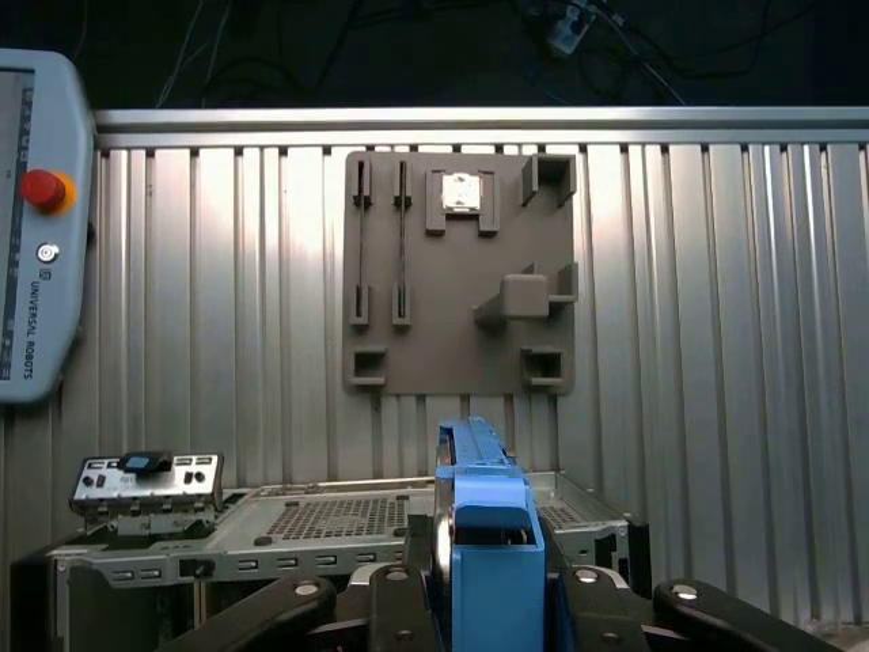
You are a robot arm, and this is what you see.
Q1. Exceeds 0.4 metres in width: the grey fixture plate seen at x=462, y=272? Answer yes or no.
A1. No.

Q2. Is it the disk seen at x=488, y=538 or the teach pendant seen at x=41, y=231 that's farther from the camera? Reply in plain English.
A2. Of the disk seen at x=488, y=538 and the teach pendant seen at x=41, y=231, the more distant from the viewpoint is the teach pendant.

